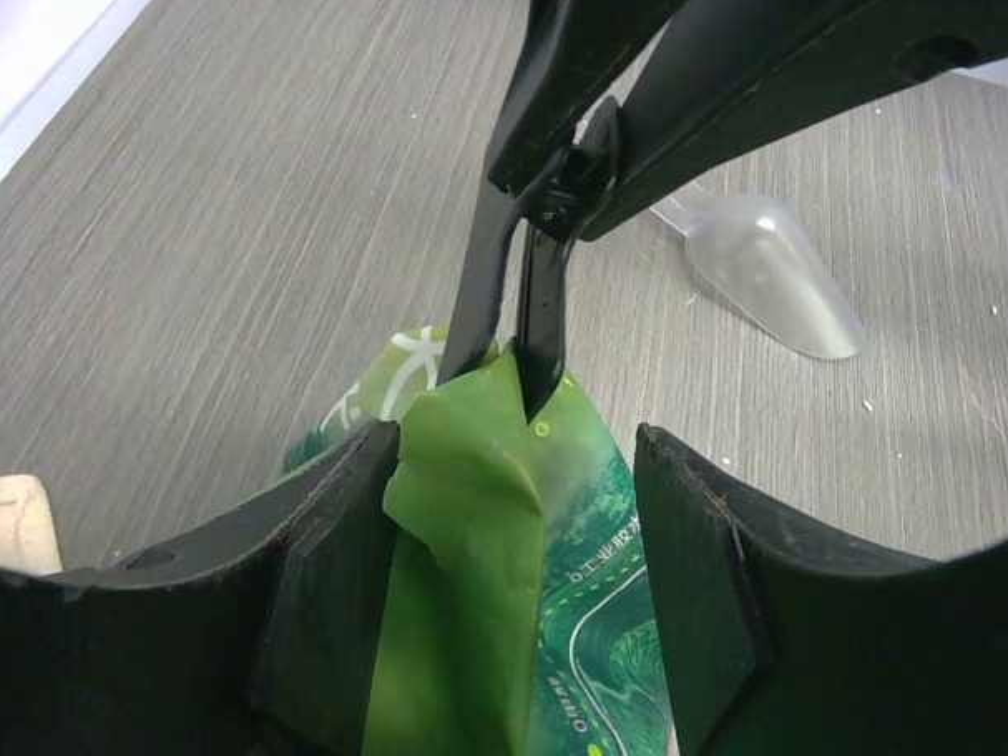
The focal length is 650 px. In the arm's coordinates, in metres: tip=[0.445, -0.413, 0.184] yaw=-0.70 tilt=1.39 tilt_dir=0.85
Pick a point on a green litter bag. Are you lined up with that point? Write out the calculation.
Green litter bag: at (520, 643)
Spot straight below the gripper: (516, 440)
Error right in the image: about -0.001 m
Error up in the image: about -0.044 m
Image right, in the arm's axes = (cos(yaw), sin(yaw)) = (cos(-0.70), sin(-0.70)) = (0.765, -0.644)
Image up, in the arm's axes = (-sin(yaw), cos(yaw)) = (0.644, 0.765)
Move = error right * image right + error up * image up = -0.001 * (0.765, -0.644) + (-0.044) * (0.644, 0.765) = (-0.029, -0.033) m
Goal = tip + move = (0.445, -0.413) + (-0.029, -0.033) = (0.416, -0.446) m
Distance to move = sqrt((-0.029)^2 + (-0.033)^2) = 0.044 m
Lined up (within 0.02 m)? 0.044 >= 0.02, so no
